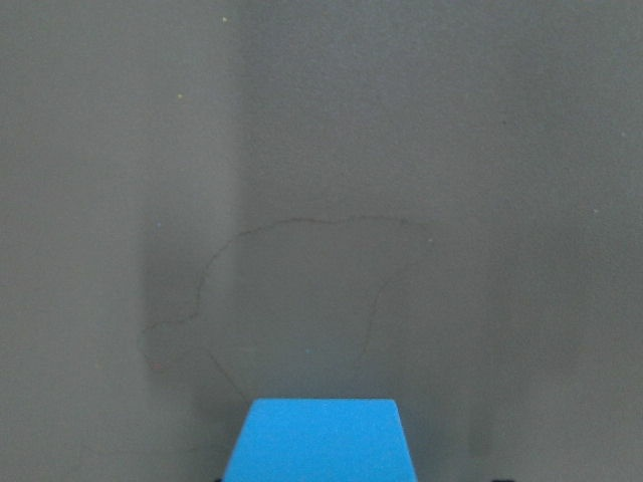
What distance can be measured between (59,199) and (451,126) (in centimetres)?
13.7

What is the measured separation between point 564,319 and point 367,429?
3.09 inches

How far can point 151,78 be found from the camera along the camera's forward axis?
15.6 cm

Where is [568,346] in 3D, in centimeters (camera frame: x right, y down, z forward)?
(8.6, 3.7, 16.1)

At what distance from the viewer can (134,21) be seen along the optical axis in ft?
0.51

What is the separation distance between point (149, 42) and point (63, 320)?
102 millimetres

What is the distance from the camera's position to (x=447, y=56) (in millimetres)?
152

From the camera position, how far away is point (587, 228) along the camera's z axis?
156mm

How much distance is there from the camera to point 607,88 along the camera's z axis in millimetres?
151

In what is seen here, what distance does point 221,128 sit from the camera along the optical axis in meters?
0.16

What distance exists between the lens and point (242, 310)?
6.44 inches

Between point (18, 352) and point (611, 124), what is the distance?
0.22m

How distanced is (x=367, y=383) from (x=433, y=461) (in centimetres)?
3.8

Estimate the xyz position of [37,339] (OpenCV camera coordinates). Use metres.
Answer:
(-0.103, 0.036, 0.167)

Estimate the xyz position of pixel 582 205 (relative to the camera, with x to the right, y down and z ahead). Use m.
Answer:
(0.088, -0.011, 0.156)

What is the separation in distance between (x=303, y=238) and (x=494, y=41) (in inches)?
3.54

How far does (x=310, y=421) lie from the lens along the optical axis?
0.14 metres

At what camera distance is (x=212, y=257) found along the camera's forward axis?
0.16m
